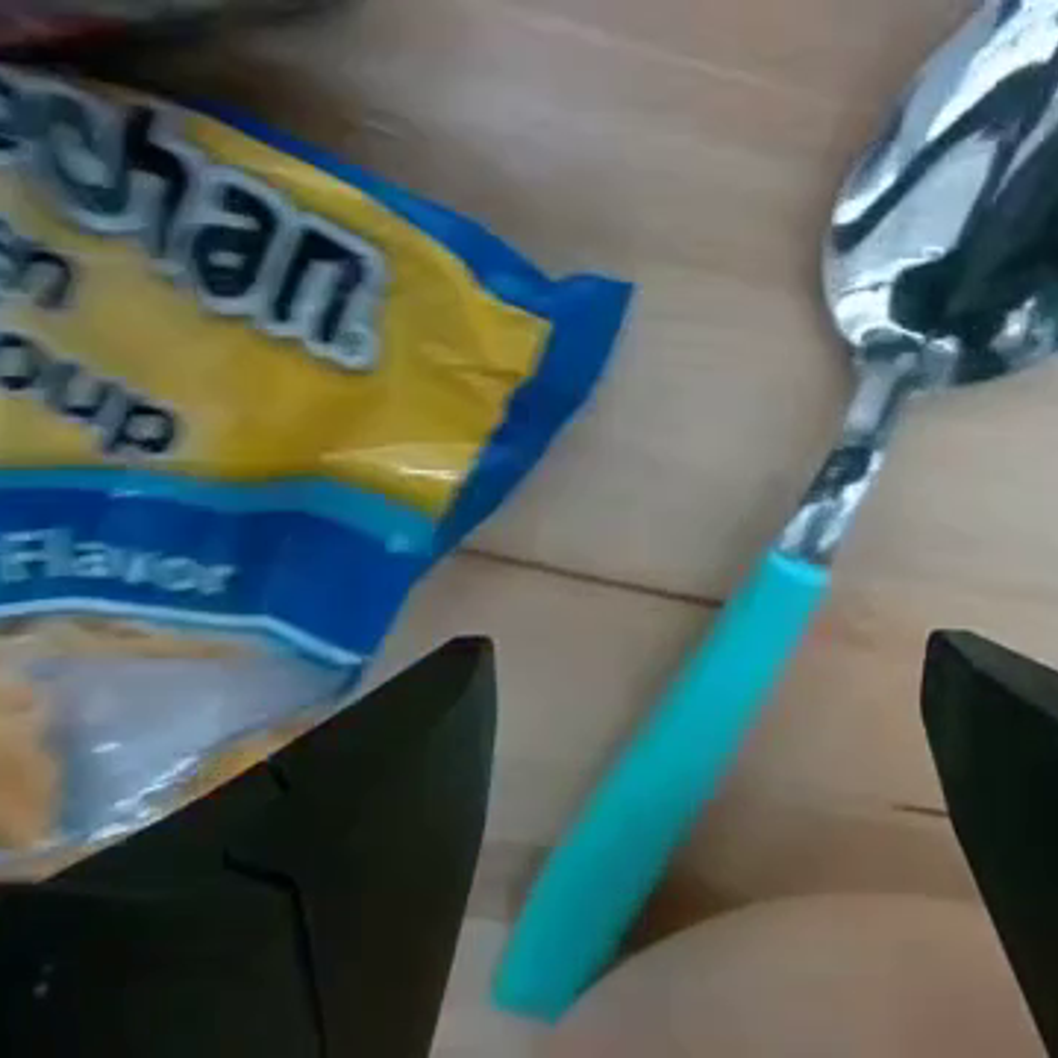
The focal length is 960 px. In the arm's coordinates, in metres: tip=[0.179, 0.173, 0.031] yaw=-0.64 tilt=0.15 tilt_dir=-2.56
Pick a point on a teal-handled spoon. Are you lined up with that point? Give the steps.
Teal-handled spoon: at (718, 692)
Where the gripper would land: (723, 513)
Gap right in the picture ≈ 0.001 m
Gap up in the picture ≈ -0.026 m
Picture right, in the arm's axes = (cos(yaw), sin(yaw)) = (cos(-0.64), sin(-0.64)) = (0.802, -0.597)
Picture up, in the arm's axes = (-sin(yaw), cos(yaw)) = (0.597, 0.802)
Move = gap right × picture right + gap up × picture up = 0.001 × (0.802, -0.597) + (-0.026) × (0.597, 0.802) = (-0.015, -0.021) m
New position = tip + move = (0.179, 0.173) + (-0.015, -0.021) = (0.164, 0.152) m
Distance to move = √((-0.015)² + (-0.021)²) = 0.026 m
Lined up (within 0.02 m)? 0.026 ≥ 0.02, so no
